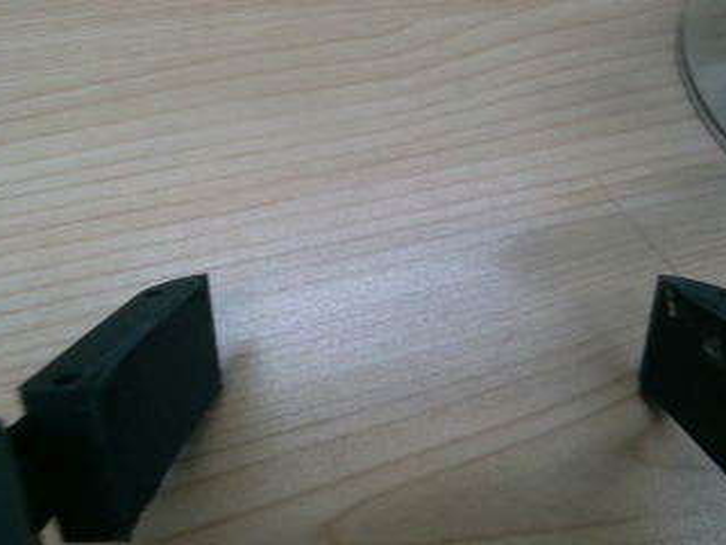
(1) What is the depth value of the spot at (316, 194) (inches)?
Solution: 4.7 inches
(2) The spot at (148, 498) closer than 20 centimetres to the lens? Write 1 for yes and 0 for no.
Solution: 1
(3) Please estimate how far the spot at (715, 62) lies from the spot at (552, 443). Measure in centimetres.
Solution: 12.1 centimetres
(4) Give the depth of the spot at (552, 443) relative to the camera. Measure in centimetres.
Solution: 9.1 centimetres
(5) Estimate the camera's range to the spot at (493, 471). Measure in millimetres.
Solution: 89 millimetres
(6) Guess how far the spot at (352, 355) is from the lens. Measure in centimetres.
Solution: 10.0 centimetres
